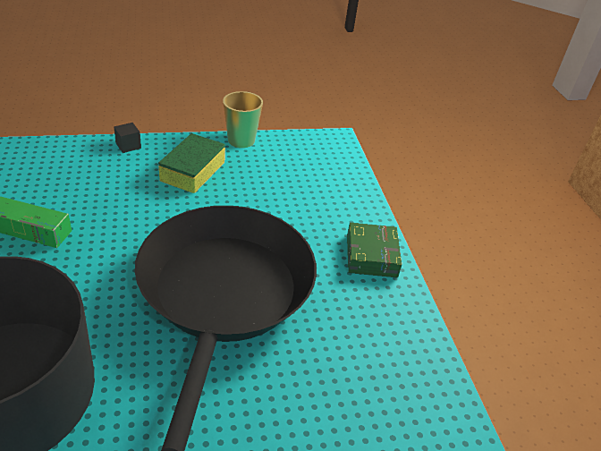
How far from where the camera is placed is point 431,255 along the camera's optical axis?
1824mm

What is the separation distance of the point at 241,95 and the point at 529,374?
1018 millimetres

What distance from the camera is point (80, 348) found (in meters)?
0.595

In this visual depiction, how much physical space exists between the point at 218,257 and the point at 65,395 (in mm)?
312

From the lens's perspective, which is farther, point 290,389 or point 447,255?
point 447,255

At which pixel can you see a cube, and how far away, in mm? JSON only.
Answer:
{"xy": [127, 137], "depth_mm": 1008}

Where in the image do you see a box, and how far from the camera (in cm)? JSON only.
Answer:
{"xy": [8, 216], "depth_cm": 82.1}

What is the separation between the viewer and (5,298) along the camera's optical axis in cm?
69.2

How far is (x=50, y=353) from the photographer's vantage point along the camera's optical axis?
0.695 metres

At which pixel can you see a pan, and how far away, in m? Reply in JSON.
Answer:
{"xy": [221, 285], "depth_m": 0.806}

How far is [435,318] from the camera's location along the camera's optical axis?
2.655ft

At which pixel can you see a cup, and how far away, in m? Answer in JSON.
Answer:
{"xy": [241, 121], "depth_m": 1.025}

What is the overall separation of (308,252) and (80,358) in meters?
0.338

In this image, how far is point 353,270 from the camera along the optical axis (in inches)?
33.56

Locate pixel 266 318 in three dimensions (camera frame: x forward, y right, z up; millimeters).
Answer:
(772, -44, -120)

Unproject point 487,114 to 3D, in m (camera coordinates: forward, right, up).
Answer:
(2.519, 0.775, 0.459)

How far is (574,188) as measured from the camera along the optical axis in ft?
7.081

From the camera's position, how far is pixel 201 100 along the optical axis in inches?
94.14

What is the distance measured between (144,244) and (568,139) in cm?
210.5
